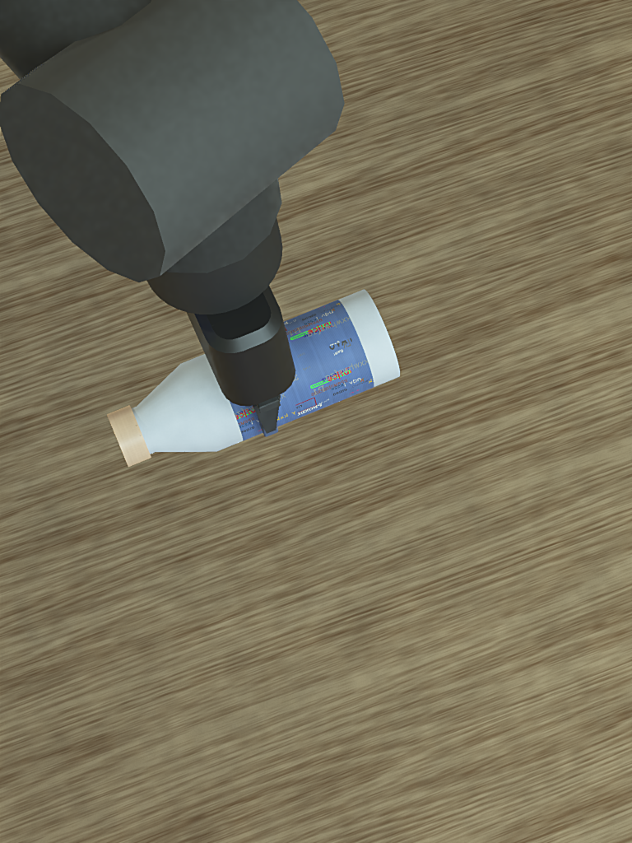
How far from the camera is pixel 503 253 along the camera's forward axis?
231.5 centimetres

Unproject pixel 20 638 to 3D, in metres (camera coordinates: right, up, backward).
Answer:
(-0.263, -0.193, -2.082)

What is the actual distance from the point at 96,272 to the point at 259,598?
1.307 feet

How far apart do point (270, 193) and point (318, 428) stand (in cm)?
114.6

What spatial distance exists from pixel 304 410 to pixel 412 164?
117.6 cm

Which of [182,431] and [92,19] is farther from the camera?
[182,431]

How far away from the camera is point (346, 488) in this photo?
7.113 feet

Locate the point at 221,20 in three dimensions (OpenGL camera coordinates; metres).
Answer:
(-0.040, 0.170, -0.991)

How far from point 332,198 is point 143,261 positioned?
4.435 feet

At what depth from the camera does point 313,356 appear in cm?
122.0

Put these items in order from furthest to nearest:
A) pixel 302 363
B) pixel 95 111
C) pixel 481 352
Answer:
1. pixel 481 352
2. pixel 302 363
3. pixel 95 111

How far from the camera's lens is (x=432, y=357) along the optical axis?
2248mm

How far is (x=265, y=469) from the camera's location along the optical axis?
2178 millimetres

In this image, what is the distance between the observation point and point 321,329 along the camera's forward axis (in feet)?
4.01

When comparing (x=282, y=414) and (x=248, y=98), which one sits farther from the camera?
(x=282, y=414)

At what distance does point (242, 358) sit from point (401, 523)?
1047 millimetres

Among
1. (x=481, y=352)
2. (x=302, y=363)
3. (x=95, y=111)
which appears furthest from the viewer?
(x=481, y=352)

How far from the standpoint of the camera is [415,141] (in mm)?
2391

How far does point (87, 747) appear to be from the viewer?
6.645 feet

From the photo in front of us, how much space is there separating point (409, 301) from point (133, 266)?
1274mm

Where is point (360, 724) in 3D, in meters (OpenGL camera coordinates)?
(0.039, -0.264, -2.039)

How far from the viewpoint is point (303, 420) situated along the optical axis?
86.93 inches

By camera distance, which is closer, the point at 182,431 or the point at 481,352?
the point at 182,431
